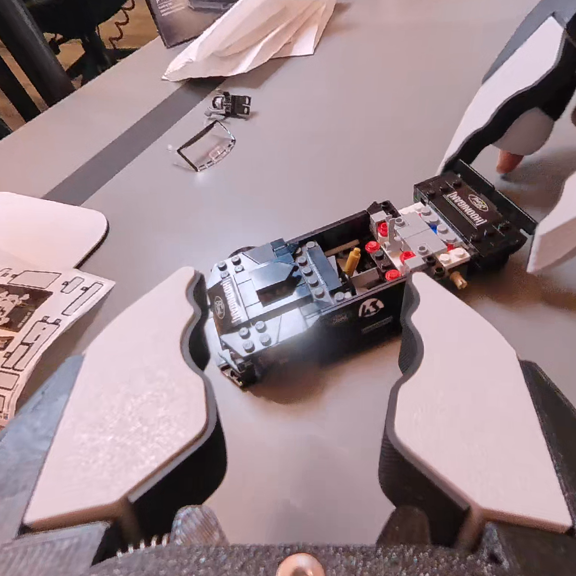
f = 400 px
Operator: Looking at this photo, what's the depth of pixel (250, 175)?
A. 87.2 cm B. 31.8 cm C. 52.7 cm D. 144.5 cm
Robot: B. 31.8 cm
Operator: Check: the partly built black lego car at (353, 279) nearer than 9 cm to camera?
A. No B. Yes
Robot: A. No
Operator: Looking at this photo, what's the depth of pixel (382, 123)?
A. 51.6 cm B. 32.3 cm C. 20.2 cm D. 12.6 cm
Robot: B. 32.3 cm
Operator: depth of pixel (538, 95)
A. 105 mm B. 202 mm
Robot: B. 202 mm
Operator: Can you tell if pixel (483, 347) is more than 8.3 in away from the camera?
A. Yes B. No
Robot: B. No
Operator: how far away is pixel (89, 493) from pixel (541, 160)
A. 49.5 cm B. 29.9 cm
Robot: B. 29.9 cm
